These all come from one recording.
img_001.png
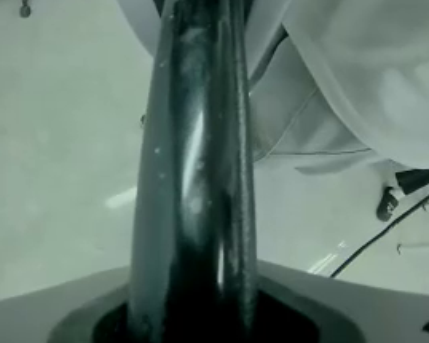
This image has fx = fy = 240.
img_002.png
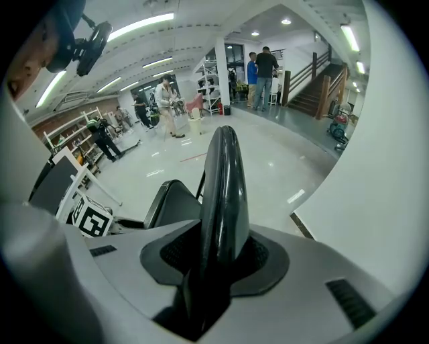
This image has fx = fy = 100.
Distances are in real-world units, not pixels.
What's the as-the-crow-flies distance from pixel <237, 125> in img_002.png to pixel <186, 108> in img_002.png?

About 87.5 in.

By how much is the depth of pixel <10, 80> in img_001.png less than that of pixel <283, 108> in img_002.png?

69.7 in.

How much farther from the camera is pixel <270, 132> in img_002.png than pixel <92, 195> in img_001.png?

42.6 in.

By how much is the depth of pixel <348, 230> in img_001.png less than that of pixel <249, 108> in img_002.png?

59.9 in.

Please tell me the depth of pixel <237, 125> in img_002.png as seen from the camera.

About 101.7 in.

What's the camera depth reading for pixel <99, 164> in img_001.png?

About 38.0 in.

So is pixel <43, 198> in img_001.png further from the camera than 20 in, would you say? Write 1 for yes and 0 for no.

1

